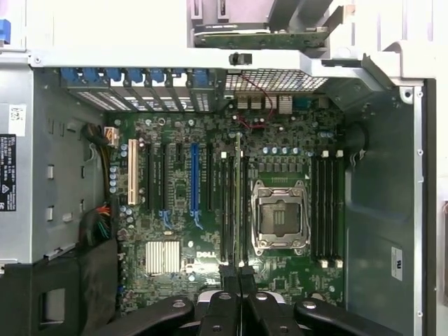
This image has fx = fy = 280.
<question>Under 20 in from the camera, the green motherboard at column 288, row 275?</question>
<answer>yes</answer>
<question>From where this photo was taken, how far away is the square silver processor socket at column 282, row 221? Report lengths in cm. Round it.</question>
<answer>The square silver processor socket at column 282, row 221 sits about 38 cm away.</answer>
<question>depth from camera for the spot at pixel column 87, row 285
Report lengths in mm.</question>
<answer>Depth: 271 mm.</answer>
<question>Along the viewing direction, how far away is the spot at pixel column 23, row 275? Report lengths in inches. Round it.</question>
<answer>Maybe 9 in.</answer>
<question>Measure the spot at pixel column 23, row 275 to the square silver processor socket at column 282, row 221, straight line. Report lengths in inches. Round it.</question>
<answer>11 in or so.</answer>
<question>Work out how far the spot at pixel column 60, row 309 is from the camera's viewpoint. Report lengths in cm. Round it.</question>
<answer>Roughly 25 cm.</answer>
